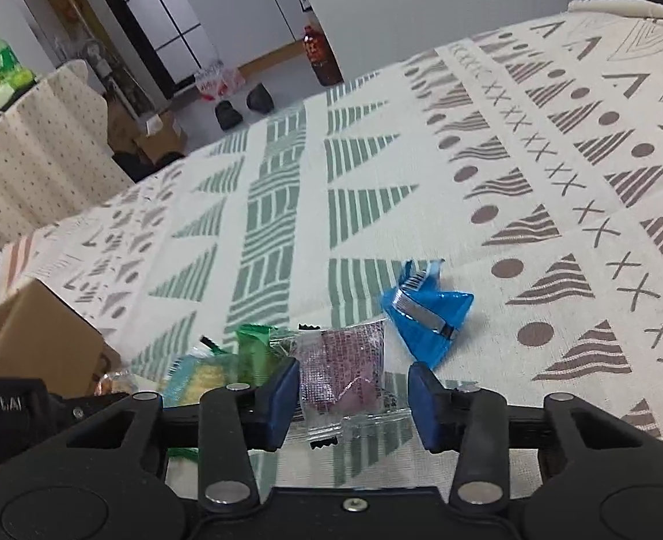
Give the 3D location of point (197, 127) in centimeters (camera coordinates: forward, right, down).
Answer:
(213.0, -72.2, -75.2)

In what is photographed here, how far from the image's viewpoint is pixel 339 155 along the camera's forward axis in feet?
1.212

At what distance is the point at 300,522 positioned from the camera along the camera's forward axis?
52 mm

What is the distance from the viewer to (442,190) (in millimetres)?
278

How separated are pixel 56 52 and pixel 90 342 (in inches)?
115.95

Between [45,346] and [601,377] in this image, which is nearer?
[601,377]

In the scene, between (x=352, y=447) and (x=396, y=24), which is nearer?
(x=352, y=447)

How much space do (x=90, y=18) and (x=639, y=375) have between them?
11.475 feet

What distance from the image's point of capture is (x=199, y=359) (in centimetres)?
24.1

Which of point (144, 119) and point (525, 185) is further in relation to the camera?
point (144, 119)

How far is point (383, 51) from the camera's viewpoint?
1.296 m

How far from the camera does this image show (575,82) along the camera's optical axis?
28.7 centimetres

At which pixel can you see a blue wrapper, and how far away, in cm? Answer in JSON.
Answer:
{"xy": [427, 315], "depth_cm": 19.3}

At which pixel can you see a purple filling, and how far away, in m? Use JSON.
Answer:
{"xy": [343, 370], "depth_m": 0.147}

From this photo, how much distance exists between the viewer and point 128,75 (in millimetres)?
2690

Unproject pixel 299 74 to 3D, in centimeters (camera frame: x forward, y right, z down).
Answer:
(199.7, -17.0, -97.5)

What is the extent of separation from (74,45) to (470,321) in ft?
10.789

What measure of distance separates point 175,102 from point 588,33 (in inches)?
119.22

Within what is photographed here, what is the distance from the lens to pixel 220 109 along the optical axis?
186.2cm
